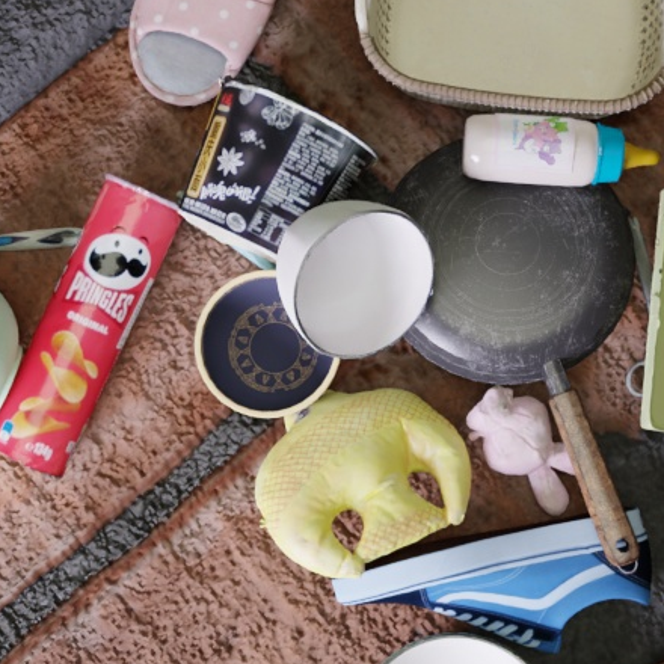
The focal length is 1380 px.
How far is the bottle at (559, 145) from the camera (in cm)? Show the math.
Edges: (462, 145), (659, 157)
Actual span across the line of sight ≈ 14.7 cm
Apparent span = sqrt((659 - 462)^2 + (157 - 145)^2) = 197 px
Distance = focal length * actual span / apparent span = 1380 * 14.7 / 197 = 103.0 cm
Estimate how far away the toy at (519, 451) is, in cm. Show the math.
Edges: (467, 414), (569, 496)
Actual span across the line of sight ≈ 10.1 cm
Apparent span = sqrt((569 - 467)^2 + (496 - 414)^2) = 131 px
Distance = focal length * actual span / apparent span = 1380 * 10.1 / 131 = 106.4 cm
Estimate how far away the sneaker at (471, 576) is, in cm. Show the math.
Edges: (338, 602), (647, 534)
Actual span across the line of sight ≈ 23.8 cm
Apparent span = sqrt((647 - 338)^2 + (602 - 534)^2) = 316 px
Distance = focal length * actual span / apparent span = 1380 * 23.8 / 316 = 103.9 cm
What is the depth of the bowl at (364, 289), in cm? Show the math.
Edges: (354, 199), (354, 359)
Actual span across the line of sight ≈ 11.6 cm
Apparent span = 359 - 199 = 160 px
Distance = focal length * actual span / apparent span = 1380 * 11.6 / 160 = 100.0 cm
